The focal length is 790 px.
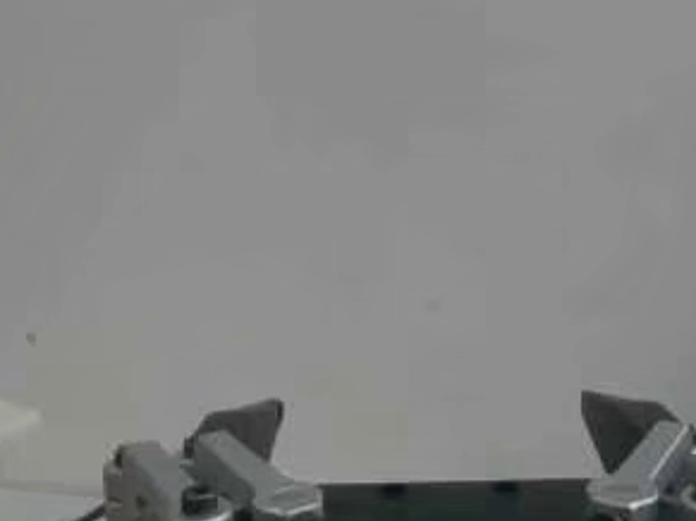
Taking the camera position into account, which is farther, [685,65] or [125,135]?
[125,135]

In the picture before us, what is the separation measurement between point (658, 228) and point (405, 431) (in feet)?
0.829

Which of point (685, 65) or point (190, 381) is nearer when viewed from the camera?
point (685, 65)

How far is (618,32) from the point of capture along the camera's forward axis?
558mm

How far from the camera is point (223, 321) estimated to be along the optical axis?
63.5 cm

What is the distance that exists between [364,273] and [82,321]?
0.232m

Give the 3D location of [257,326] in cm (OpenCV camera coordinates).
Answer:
(-7.0, 5.1, 63.1)

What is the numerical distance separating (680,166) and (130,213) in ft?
1.386

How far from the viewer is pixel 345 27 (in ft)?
1.915

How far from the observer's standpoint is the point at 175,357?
64.6 centimetres

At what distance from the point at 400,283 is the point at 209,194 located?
162 mm

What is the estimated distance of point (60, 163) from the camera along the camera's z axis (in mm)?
630

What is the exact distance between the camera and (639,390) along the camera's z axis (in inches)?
23.49

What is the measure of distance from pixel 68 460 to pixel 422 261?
1.120 feet

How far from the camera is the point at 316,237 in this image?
61.2 cm

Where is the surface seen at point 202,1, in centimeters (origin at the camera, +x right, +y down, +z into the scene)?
(-10.8, -19.4, 59.5)

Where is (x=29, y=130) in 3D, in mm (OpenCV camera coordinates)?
(-245, -101, 629)

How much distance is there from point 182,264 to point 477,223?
232mm

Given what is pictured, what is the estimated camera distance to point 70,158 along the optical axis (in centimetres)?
62.8

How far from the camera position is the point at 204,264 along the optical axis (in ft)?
2.060

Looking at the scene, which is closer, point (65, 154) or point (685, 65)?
point (685, 65)
